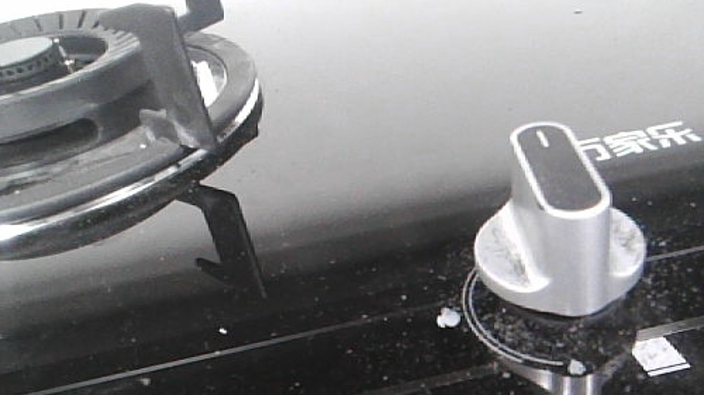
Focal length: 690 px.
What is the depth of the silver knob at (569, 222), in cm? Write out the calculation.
True span ≈ 3.8 cm
Edges: (539, 310), (590, 163)
Apparent span = sqrt((590 - 539)^2 + (310 - 163)^2) = 156 px
Distance from the camera = focal length * true span / apparent span = 690 * 3.8 / 156 = 16.8 cm
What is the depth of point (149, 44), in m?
0.246
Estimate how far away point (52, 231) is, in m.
0.247
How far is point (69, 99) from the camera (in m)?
0.274
